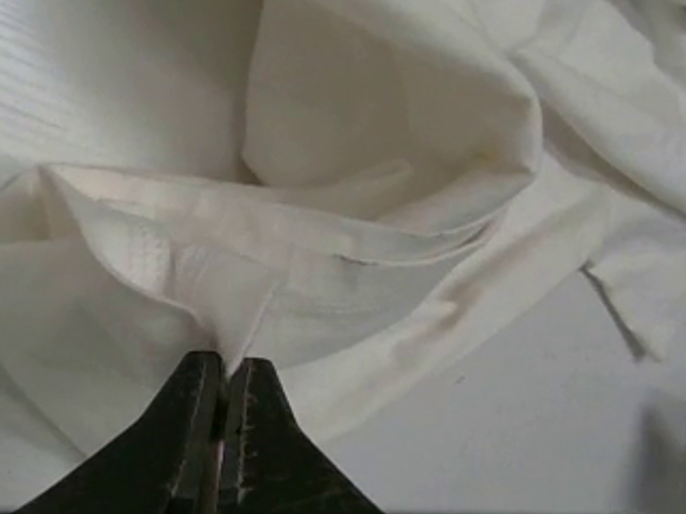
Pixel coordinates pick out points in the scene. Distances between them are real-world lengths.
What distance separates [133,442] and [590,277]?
351 mm

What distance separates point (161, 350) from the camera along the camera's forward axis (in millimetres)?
167

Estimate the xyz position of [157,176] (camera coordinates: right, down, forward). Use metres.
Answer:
(-0.052, -0.022, 0.232)

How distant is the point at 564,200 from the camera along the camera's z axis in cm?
39.8

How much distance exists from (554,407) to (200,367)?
309 millimetres

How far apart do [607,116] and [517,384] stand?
125 millimetres

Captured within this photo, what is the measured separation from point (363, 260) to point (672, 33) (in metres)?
0.282

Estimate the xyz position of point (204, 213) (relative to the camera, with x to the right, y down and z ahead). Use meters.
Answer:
(-0.034, -0.011, 0.202)

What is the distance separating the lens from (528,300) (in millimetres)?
372

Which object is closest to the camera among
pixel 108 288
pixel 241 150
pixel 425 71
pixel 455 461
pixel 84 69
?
pixel 108 288

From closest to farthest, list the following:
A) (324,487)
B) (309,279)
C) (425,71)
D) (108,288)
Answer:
(324,487) < (108,288) < (309,279) < (425,71)

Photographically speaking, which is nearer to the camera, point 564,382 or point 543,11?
point 543,11

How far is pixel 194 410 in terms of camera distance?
110 millimetres

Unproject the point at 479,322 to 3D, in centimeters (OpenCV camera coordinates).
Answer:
(5.5, 2.7, 35.4)

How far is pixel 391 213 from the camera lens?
231 mm

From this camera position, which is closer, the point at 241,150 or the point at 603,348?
the point at 241,150

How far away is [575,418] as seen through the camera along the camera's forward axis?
421 mm

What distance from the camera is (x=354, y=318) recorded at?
0.204 m

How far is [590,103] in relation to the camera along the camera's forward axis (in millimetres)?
370

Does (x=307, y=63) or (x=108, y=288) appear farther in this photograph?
(x=307, y=63)

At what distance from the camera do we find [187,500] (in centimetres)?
8.2

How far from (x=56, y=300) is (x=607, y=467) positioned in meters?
0.339

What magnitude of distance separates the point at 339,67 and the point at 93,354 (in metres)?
0.114
